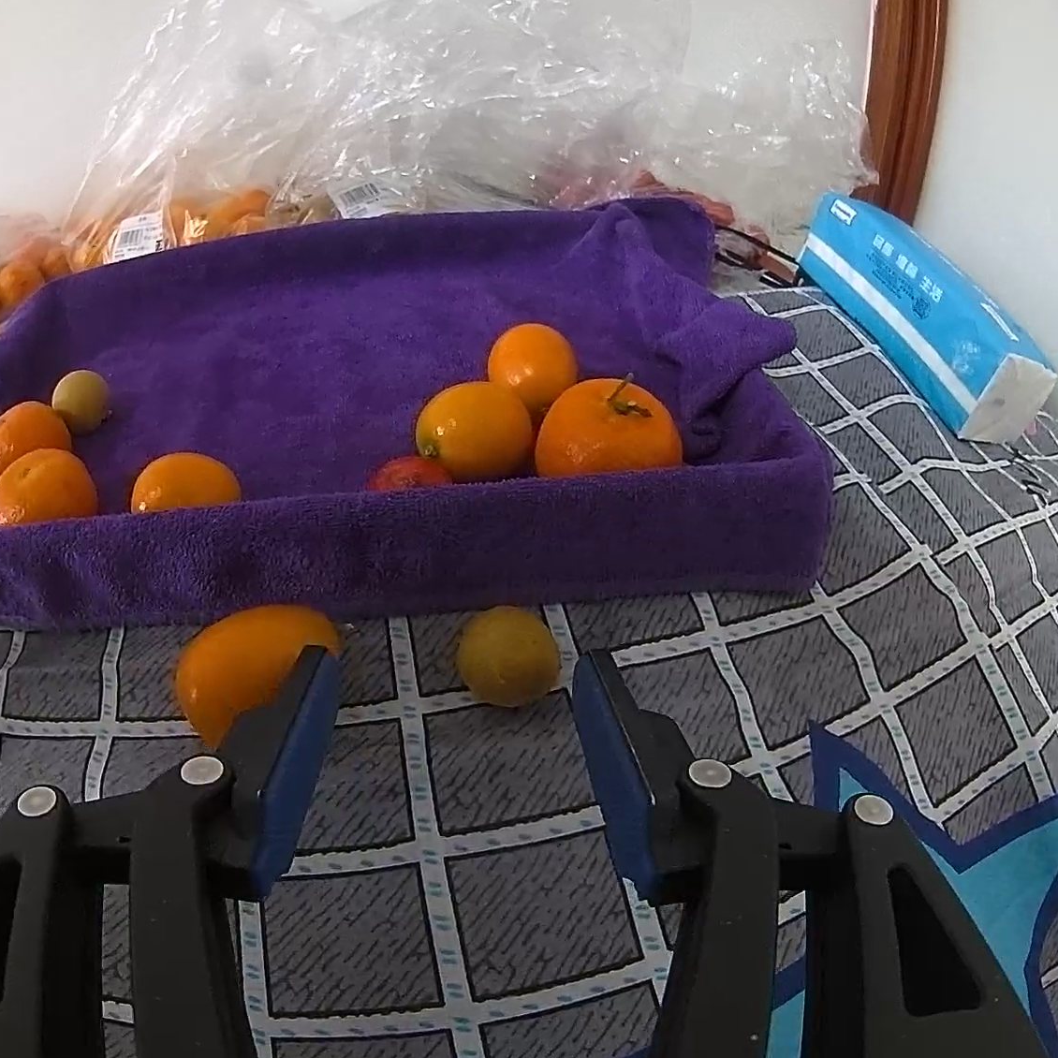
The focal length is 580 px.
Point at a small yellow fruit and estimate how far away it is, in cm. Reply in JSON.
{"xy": [509, 653], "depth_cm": 12.8}
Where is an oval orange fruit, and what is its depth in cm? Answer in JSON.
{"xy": [603, 424], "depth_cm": 15.0}
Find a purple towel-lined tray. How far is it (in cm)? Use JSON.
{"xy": [291, 357], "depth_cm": 23.6}
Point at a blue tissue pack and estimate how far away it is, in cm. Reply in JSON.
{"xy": [910, 301], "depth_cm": 20.7}
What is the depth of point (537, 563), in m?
0.14
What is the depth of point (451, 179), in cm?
29.6
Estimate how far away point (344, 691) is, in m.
0.14
